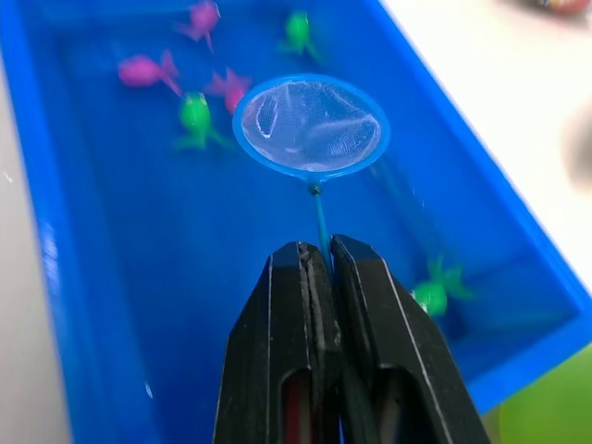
What's the distance to point (443, 131) from the camera position?
1) 100 mm
2) 195 mm
=> 2
What's the distance to point (305, 313) from the camera position?
1) 64 mm
2) 289 mm
3) 136 mm
4) 617 mm
=> 1
What's the distance to point (58, 288) from the camera position?
1) 109 mm
2) 60 mm
=> 1
What's the distance to point (313, 315) from the camera position?
1) 31 mm
2) 136 mm
3) 286 mm
4) 65 mm
=> 4
What's the distance to point (342, 112) from the camera position?
1) 302 mm
2) 108 mm
3) 505 mm
4) 181 mm
=> 4
What's the distance to point (46, 251) from the camera position?
1) 113 mm
2) 160 mm
=> 1
Taking depth into account, what's the distance between point (33, 93) and point (313, 315)?
1) 233 mm
2) 141 mm
3) 385 mm
=> 2
